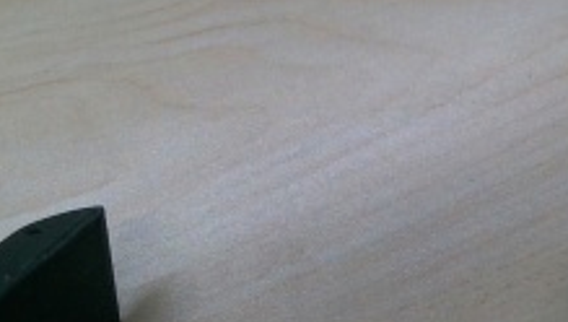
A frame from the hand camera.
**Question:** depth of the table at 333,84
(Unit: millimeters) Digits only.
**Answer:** 177

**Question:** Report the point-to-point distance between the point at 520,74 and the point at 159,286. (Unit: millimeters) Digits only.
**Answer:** 126

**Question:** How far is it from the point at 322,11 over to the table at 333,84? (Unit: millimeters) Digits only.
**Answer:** 31

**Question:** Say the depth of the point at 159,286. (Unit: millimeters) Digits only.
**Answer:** 147

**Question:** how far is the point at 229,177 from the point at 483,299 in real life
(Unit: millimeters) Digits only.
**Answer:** 77

